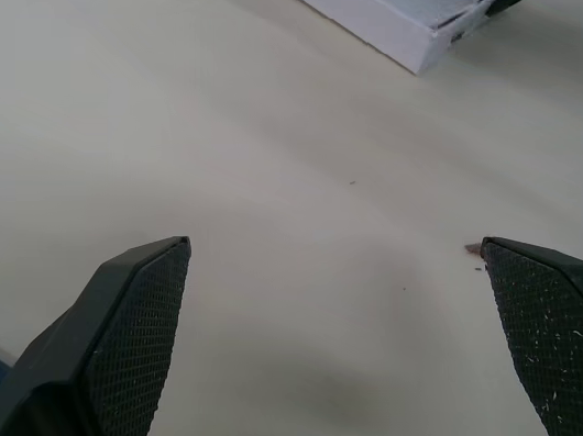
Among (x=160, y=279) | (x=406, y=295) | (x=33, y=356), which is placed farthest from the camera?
(x=406, y=295)

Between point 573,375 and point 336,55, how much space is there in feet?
0.548

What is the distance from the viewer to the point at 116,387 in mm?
64

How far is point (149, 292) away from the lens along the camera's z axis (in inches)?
3.02

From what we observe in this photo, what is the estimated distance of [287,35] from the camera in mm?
201

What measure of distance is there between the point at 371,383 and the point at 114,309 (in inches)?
2.80

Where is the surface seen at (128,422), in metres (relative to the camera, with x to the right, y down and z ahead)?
(-0.025, 0.032, 0.067)

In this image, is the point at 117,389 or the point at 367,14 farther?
the point at 367,14

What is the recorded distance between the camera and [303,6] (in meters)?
0.215

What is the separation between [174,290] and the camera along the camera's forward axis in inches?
3.60

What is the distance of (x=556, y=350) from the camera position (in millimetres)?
74

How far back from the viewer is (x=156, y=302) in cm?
8.0

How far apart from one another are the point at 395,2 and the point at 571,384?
192 millimetres

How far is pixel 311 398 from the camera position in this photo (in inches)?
4.16

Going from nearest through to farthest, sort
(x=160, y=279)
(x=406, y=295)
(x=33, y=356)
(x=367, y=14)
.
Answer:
1. (x=33, y=356)
2. (x=160, y=279)
3. (x=406, y=295)
4. (x=367, y=14)

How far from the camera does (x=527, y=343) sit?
0.273 ft

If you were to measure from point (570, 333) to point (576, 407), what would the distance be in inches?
0.46

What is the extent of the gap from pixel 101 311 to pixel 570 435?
7.7cm

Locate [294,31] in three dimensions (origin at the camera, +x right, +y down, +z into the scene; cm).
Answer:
(0.1, -8.9, 20.4)

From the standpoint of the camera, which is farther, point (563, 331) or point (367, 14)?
point (367, 14)

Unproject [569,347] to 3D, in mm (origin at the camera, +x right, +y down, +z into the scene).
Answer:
(45, 21, 70)

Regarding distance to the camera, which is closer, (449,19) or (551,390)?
(551,390)

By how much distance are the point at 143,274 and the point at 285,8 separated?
0.179 m
